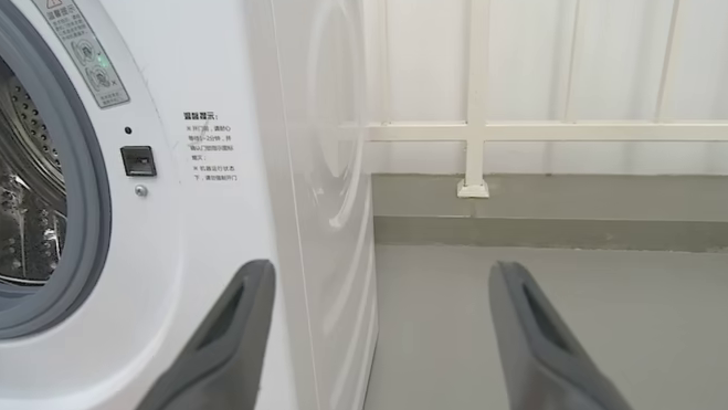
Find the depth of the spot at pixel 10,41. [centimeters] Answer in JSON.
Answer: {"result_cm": 33.9}
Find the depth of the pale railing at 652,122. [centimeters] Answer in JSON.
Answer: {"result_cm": 109.4}
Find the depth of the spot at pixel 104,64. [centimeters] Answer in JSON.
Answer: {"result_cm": 34.0}
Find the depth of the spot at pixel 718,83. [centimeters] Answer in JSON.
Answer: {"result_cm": 109.6}
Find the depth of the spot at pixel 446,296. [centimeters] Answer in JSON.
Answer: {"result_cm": 97.1}
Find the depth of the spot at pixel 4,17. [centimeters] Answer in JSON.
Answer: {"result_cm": 33.3}
